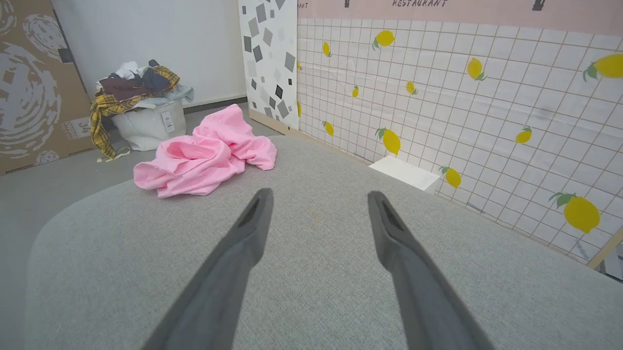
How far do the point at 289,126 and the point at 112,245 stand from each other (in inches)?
46.58

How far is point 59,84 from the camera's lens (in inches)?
43.20

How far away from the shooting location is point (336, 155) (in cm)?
51.4

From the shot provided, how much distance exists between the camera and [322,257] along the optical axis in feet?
0.894

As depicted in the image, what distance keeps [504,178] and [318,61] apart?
83.4 cm

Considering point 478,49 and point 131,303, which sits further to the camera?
point 478,49

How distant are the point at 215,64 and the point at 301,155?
1.620 m

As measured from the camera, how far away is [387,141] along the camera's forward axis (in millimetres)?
961

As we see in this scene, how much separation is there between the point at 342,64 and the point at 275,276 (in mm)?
935

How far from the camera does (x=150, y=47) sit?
1460mm

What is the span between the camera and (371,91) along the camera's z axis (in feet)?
3.065

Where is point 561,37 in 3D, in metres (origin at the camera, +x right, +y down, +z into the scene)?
(0.573, -0.315, 0.522)

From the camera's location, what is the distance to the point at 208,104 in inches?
72.91

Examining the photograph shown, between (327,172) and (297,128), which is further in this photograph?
(297,128)

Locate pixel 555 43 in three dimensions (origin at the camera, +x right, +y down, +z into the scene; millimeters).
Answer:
(568, -306, 533)

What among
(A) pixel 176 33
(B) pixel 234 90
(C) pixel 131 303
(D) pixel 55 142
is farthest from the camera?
(B) pixel 234 90

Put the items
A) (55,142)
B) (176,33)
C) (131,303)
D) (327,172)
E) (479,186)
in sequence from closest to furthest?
(131,303)
(327,172)
(479,186)
(55,142)
(176,33)

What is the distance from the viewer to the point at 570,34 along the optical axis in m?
0.509

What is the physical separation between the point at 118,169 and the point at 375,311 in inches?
54.32

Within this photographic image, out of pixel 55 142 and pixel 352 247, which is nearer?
pixel 352 247

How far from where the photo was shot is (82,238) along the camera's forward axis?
0.305 metres

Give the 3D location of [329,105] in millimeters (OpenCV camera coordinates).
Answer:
(80, -319, 1120)

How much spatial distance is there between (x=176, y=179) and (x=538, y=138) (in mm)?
845
